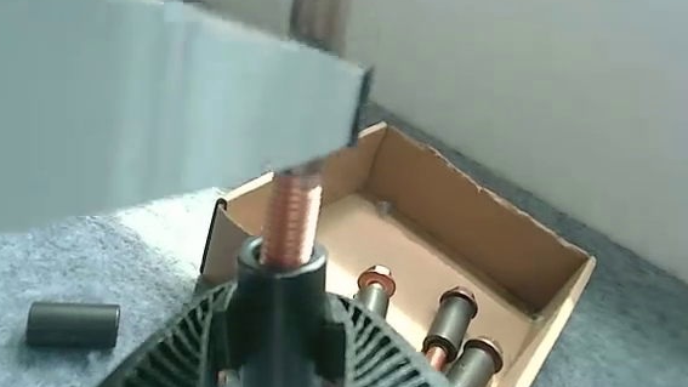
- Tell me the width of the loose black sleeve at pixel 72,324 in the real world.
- 1.8 centimetres
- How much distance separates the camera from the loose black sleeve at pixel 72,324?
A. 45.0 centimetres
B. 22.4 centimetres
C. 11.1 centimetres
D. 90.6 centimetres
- B.
